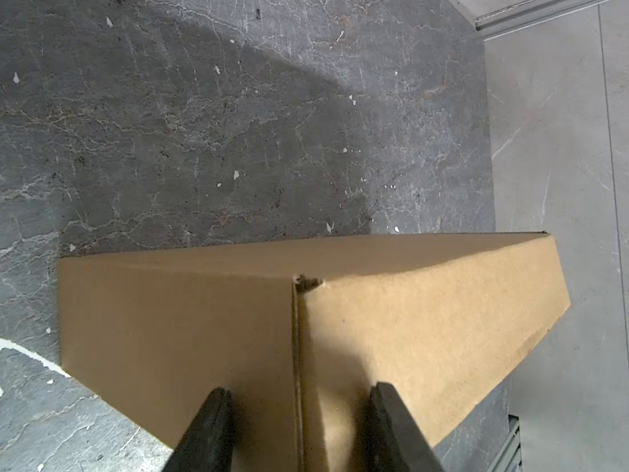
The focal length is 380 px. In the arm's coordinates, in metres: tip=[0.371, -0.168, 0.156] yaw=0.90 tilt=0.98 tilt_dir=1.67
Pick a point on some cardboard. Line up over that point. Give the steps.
Cardboard: at (292, 322)
Where the gripper would land: (300, 413)
Error right in the image ≈ -0.016 m
Error up in the image ≈ 0.024 m
Image right, in the arm's axes = (cos(yaw), sin(yaw)) = (cos(0.90), sin(0.90)) = (0.622, 0.783)
Image up, in the arm's axes = (-sin(yaw), cos(yaw)) = (-0.783, 0.622)
Move = error right · image right + error up · image up = -0.016 · (0.622, 0.783) + 0.024 · (-0.783, 0.622) = (-0.029, 0.002) m
Target = tip + move = (0.371, -0.168) + (-0.029, 0.002) = (0.342, -0.166) m
Length of the move = √((-0.029)² + 0.002²) = 0.029 m
Lined up already (within 0.02 m)? 0.029 ≥ 0.02, so no
